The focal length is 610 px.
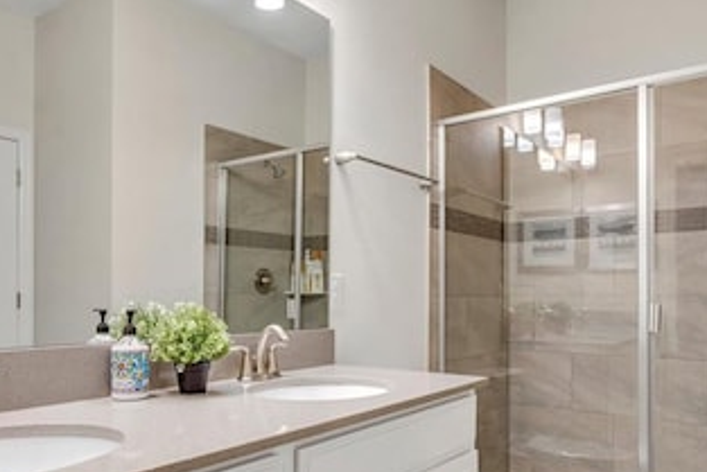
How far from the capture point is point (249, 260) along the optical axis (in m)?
1.80

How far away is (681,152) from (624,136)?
23 cm

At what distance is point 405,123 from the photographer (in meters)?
2.55

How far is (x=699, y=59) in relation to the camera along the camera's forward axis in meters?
3.00

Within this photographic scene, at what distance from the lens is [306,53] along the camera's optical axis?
2.04m

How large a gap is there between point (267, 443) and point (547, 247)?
2313 mm

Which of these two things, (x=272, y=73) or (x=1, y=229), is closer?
(x=1, y=229)

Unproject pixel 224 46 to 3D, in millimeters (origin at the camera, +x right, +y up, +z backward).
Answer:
(-375, 533, -1775)

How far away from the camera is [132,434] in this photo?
97cm

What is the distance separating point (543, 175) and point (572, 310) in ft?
2.15

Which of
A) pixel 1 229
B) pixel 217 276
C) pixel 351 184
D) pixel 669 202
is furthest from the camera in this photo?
pixel 669 202

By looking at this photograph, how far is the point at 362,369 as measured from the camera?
79.6 inches

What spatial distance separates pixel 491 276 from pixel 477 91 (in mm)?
920

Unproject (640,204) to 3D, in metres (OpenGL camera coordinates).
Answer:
(1.10, 0.11, -2.51)

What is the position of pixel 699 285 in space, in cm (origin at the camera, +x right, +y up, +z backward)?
(144, -23, -270)

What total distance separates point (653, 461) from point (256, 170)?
1853mm

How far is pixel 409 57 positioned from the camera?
2604 mm

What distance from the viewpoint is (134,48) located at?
1498 mm

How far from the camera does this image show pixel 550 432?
9.67 feet

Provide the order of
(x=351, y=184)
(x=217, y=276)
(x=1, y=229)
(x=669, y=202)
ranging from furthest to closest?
(x=669, y=202) → (x=351, y=184) → (x=217, y=276) → (x=1, y=229)

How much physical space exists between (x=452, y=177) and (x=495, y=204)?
358 millimetres

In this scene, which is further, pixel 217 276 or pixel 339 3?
pixel 339 3

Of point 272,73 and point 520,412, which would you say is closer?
point 272,73
